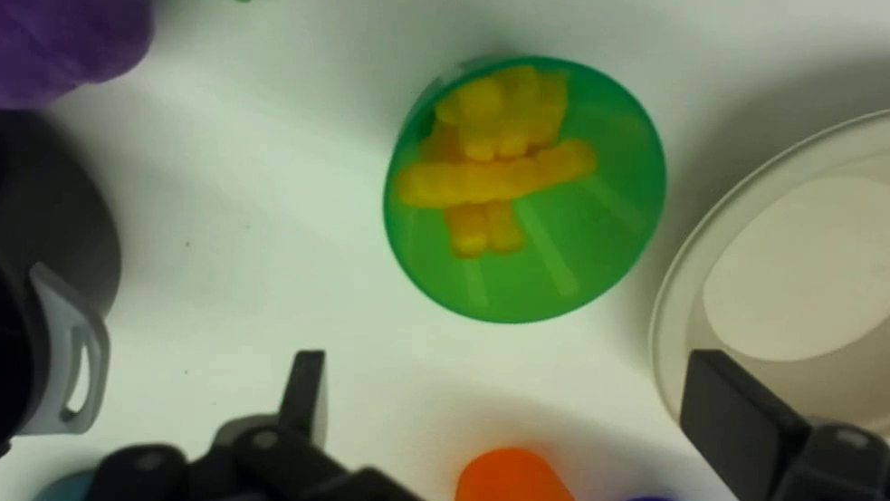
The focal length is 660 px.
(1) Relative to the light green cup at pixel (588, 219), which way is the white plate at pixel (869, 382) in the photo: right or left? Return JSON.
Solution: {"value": "right"}
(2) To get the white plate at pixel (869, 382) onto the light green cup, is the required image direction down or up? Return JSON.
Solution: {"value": "up"}
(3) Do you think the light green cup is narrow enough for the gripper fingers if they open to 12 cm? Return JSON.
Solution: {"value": true}
